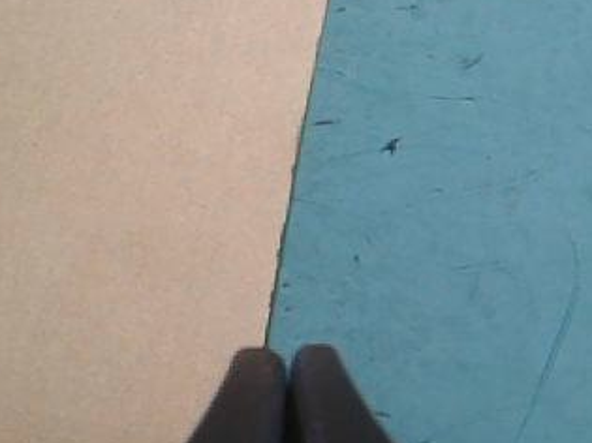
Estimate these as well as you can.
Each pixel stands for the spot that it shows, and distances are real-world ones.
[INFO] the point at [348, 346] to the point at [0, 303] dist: 0.088 meters
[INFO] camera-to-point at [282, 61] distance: 0.252 meters
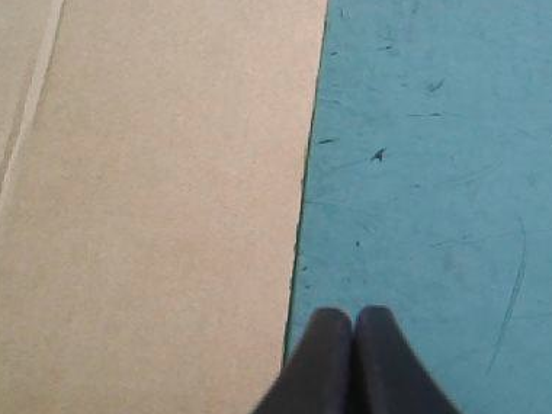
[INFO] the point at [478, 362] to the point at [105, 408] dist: 0.116 meters
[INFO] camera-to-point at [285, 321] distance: 0.232 meters
